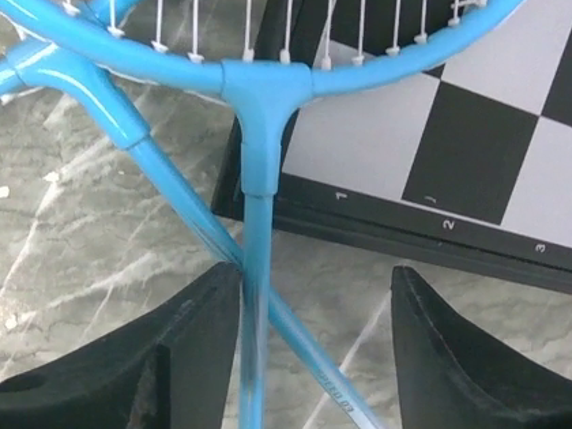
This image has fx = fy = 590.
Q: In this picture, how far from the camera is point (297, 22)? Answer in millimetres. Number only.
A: 147
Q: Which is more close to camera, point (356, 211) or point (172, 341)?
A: point (172, 341)
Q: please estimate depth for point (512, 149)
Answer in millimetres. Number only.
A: 172
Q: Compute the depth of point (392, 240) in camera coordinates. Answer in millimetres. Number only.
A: 170
